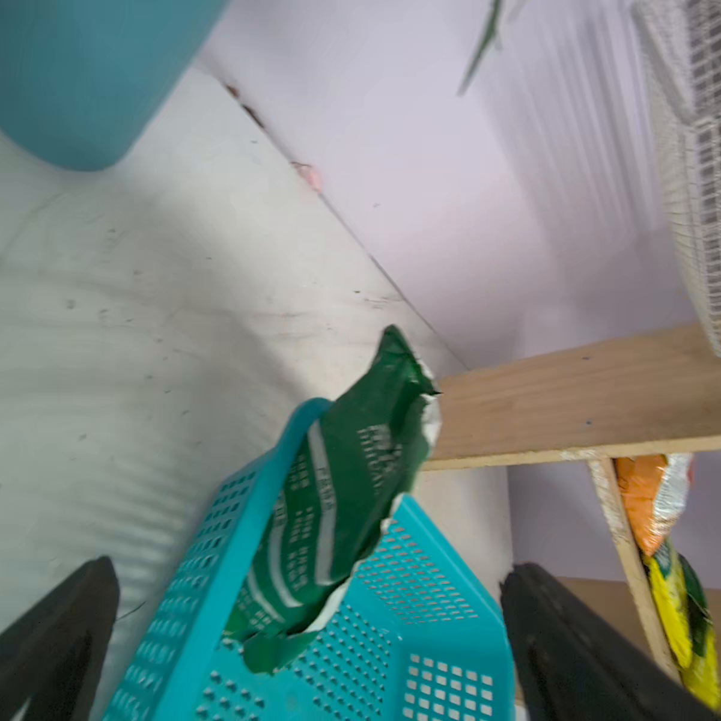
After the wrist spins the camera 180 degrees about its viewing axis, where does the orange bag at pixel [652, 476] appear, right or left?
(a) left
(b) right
(a) left
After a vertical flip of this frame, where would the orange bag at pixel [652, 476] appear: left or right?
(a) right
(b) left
(a) right
